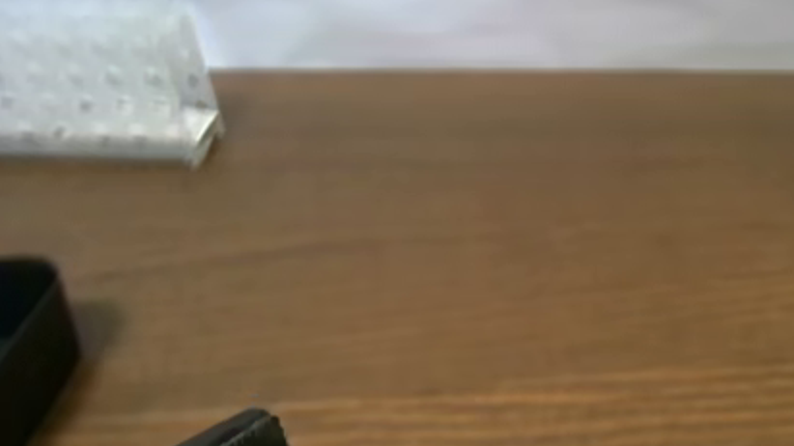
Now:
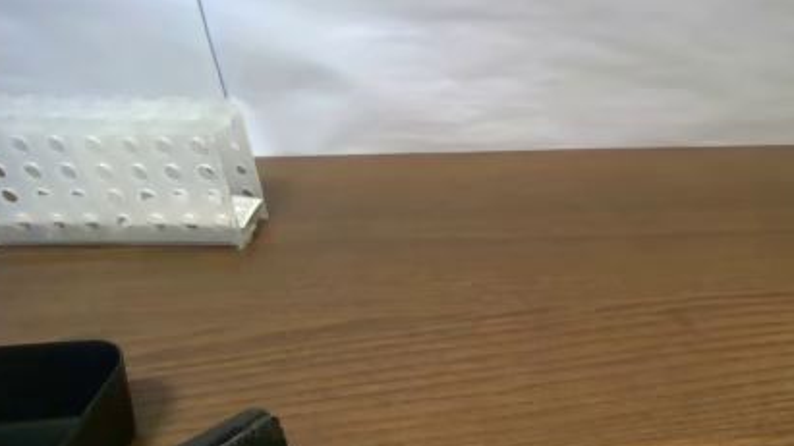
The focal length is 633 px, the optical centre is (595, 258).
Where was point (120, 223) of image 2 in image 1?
[58, 133]
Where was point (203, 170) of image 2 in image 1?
[149, 77]
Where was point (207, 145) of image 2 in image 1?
[151, 49]
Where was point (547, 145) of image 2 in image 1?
[526, 65]
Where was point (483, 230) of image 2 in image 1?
[457, 151]
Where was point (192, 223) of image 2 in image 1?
[139, 135]
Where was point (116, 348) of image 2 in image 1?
[54, 268]
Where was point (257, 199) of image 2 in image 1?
[213, 112]
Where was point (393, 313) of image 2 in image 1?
[360, 235]
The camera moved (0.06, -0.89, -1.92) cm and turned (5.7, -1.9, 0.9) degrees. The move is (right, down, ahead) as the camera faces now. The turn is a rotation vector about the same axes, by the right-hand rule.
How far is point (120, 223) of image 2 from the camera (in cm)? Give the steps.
Same point in image 1: (58, 133)
Lens distortion: small
Without the rotation = (58, 133) rotated by (-5.7, 1.9, -0.9) degrees = (99, 208)
Shift in x = 99 − 120 = -21 px
Pixels from centre = 99 − 595 = -496 px
Depth = (focal length × move right − pixels from centre × move ahead) ÷ shift = (633 × 0.06 − (-496) × (-1.92)) ÷ (-21) = (37.98 − 952.32) ÷ (-21) = -914.34 ÷ (-21) = 43.5 cm
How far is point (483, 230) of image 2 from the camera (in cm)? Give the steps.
Same point in image 1: (457, 151)
Lens distortion: small
Without the rotation = (457, 151) rotated by (-5.7, 1.9, -0.9) degrees = (479, 217)
Shift in y = 217 − 230 = -13 px
Pixels from centre = 217 − 258 = -41 px
Depth = (focal length × move down − pixels from centre × move ahead) ÷ shift = (633 × (-0.89) − (-41) × (-1.92)) ÷ (-13) = (-563.37 − 78.72) ÷ (-13) = -642.09 ÷ (-13) = 49.4 cm
